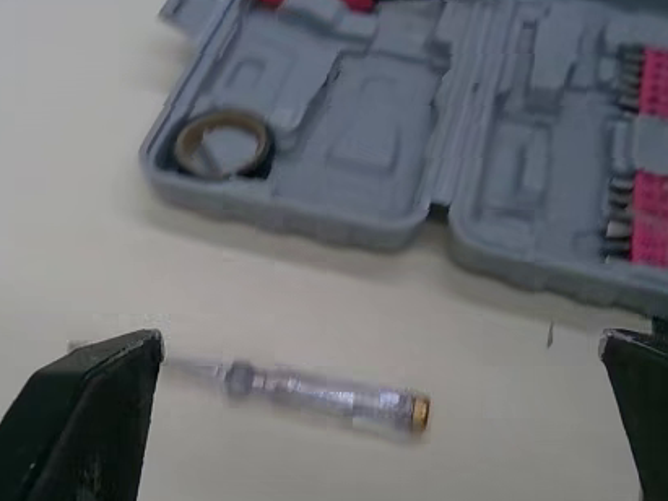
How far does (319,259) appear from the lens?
25.8cm

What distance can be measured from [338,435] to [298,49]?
189 mm

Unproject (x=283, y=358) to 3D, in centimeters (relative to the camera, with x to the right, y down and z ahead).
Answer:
(-1.9, 4.0, 23.4)

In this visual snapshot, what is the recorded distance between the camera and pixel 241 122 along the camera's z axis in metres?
0.280

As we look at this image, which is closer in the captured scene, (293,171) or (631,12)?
(293,171)

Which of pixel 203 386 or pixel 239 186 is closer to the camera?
pixel 203 386

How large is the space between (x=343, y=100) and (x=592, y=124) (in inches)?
4.43

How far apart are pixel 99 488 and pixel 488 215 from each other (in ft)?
0.706

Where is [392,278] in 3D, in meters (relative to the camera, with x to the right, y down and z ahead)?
(0.023, 0.012, 0.253)

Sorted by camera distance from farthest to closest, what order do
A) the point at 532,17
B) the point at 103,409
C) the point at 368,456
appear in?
1. the point at 532,17
2. the point at 368,456
3. the point at 103,409

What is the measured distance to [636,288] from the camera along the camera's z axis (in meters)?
0.225

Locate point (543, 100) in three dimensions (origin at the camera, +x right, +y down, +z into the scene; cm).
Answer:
(9.2, -6.6, 28.7)

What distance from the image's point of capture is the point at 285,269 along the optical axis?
256 mm

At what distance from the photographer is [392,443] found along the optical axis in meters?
0.216

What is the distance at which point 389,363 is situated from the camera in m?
0.233

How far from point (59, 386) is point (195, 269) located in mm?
185

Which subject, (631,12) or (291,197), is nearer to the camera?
(291,197)

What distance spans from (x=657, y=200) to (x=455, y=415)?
116mm

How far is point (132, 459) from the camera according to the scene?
0.277ft

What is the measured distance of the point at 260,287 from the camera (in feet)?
0.824

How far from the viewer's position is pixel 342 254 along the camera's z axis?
25.9 centimetres

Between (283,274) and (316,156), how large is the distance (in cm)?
5.7

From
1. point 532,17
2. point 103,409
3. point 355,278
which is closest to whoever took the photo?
point 103,409
